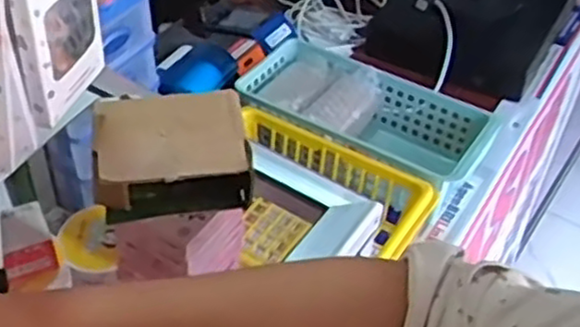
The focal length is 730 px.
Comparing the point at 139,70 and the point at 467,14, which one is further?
the point at 467,14

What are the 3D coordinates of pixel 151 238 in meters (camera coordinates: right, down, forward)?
(-0.108, 0.059, 0.574)

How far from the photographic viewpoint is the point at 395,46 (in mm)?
1051

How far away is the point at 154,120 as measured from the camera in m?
0.491

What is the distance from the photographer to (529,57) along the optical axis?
1.073 m

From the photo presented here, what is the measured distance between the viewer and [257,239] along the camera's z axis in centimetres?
78.9

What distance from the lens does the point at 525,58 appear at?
1066mm

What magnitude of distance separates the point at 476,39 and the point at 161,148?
68.5 centimetres

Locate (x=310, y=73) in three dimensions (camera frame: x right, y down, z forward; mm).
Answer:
(26, -115, 931)

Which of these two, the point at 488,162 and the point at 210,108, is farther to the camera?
the point at 488,162

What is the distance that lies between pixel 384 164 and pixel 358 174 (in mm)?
49

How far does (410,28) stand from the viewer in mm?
1020

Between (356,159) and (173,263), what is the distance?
285mm

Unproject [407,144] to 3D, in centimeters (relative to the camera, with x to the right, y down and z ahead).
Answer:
(14.9, -2.4, 92.6)

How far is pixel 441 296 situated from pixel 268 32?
2.171 feet

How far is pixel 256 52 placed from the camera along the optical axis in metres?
0.987

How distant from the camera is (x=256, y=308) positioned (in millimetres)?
382

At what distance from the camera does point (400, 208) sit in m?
0.840

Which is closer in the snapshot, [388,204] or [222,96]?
[222,96]

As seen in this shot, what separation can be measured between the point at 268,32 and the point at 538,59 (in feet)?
1.266

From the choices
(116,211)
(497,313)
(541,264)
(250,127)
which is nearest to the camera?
(497,313)

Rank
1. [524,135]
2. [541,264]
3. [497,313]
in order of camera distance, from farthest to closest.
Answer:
1. [541,264]
2. [524,135]
3. [497,313]

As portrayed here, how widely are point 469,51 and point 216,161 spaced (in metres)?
0.670
